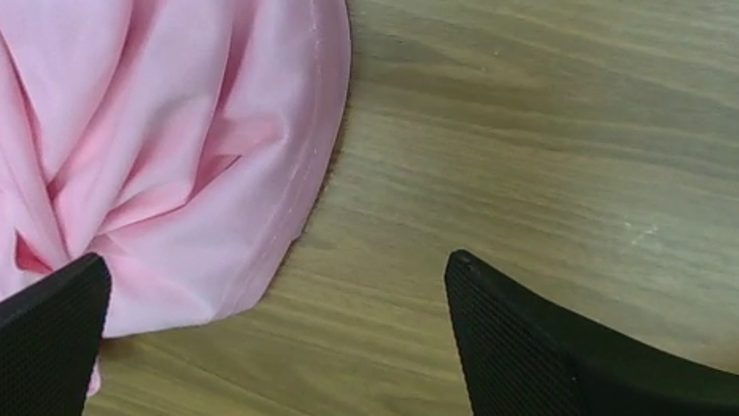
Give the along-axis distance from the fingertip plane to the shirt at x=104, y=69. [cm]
About 10.2 cm.
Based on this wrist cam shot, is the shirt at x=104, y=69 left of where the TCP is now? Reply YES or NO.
YES.
